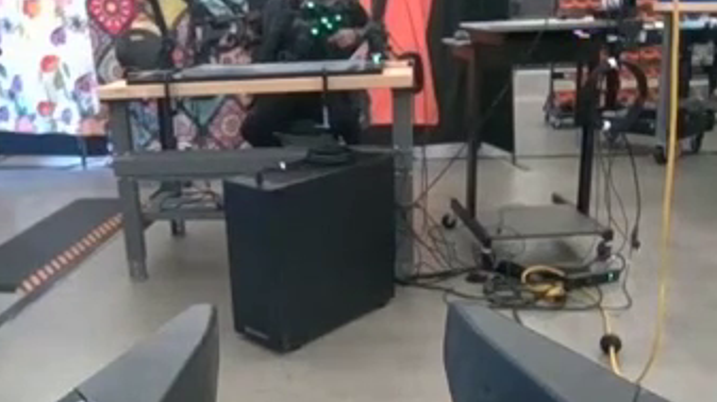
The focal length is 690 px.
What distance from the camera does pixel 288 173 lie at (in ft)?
7.145

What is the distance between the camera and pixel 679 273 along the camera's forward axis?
2.776m

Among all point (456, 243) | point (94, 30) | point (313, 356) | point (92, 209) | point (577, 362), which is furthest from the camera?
point (94, 30)

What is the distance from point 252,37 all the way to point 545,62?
1302 millimetres

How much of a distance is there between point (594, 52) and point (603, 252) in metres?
0.811

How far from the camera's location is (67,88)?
4821 millimetres

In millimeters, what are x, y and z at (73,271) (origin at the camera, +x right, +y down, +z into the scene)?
(-1239, 304, 2882)

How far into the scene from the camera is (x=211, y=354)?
0.302 ft

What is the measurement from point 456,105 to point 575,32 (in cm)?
162.2

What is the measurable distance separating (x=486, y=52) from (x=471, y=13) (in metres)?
0.224

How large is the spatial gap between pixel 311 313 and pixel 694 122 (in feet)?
10.774

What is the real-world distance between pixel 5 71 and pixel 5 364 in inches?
133.55

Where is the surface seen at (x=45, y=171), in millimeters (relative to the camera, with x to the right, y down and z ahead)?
(-2207, -212, 4676)

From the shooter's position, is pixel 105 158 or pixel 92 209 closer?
pixel 92 209

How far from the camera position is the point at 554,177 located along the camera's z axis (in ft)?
12.482

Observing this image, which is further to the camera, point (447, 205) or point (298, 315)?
point (447, 205)

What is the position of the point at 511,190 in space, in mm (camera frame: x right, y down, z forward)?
(755, -51, 3564)

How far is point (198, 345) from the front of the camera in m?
0.085

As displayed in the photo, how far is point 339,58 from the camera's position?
9.372 ft

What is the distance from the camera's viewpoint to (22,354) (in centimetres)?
220.4

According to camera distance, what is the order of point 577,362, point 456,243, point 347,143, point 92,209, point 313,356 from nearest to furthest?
point 577,362 < point 313,356 < point 347,143 < point 456,243 < point 92,209

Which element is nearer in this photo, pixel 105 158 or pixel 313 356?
pixel 313 356

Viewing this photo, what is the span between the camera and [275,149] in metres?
2.521
